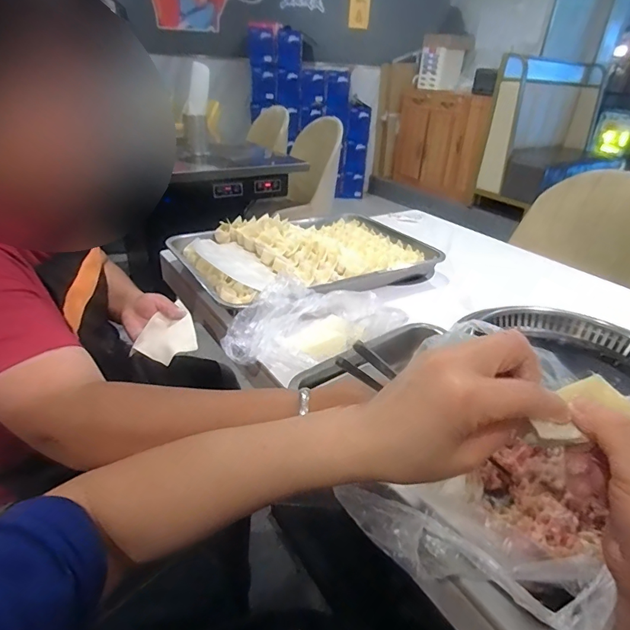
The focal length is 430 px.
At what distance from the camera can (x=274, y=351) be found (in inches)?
24.94

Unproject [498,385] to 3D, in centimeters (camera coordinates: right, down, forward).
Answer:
(9.7, 3.7, 22.6)

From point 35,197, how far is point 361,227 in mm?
682

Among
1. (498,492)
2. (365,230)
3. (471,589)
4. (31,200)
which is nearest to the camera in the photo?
(471,589)

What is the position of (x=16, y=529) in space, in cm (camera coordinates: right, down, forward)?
(-16.7, 12.1, 24.2)

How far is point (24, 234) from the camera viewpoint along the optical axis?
2.828 feet

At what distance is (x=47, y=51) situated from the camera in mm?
666

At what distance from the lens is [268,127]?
2.36 metres

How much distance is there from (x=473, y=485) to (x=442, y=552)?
0.12 metres

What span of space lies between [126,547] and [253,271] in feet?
1.85

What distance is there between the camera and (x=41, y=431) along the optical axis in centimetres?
36.6

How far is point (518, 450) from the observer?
478 millimetres

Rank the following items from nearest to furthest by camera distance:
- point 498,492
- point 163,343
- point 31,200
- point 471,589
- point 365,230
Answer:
point 471,589, point 498,492, point 163,343, point 31,200, point 365,230

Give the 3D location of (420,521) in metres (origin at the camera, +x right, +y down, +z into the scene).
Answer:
(0.083, 0.163, 0.334)

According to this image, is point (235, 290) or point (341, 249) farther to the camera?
point (341, 249)

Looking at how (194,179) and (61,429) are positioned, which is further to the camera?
(194,179)

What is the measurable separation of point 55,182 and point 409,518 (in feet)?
2.90

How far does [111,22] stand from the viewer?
75.8 centimetres

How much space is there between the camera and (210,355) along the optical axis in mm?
1030

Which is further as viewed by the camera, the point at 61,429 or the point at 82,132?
the point at 82,132

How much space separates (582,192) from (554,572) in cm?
132.2

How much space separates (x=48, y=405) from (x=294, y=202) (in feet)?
6.10

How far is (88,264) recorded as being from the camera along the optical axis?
65.8 cm
